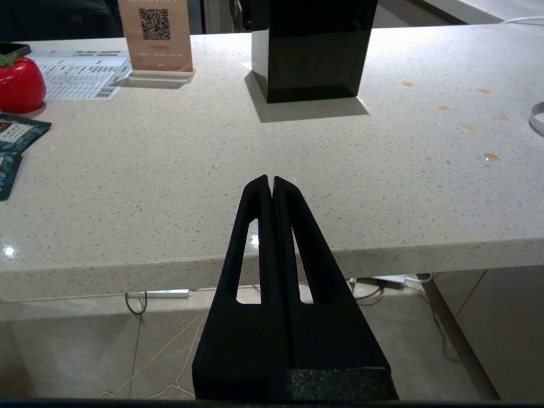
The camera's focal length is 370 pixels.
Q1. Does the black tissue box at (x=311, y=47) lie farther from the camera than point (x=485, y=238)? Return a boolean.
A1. True

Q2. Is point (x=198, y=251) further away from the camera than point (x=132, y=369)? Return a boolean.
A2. False

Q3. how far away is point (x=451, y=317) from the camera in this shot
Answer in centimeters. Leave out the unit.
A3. 123

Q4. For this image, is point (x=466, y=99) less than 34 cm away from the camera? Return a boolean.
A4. False

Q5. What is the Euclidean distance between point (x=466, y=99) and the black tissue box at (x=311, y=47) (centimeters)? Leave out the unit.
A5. 24

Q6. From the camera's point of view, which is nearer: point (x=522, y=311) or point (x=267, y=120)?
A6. point (x=267, y=120)

